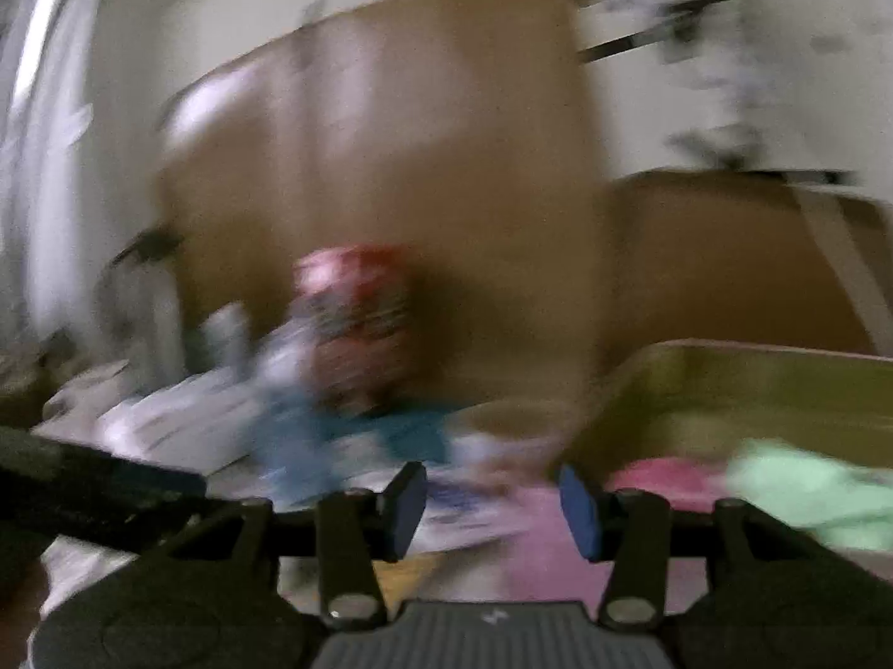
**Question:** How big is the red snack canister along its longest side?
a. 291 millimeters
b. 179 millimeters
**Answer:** b. 179 millimeters

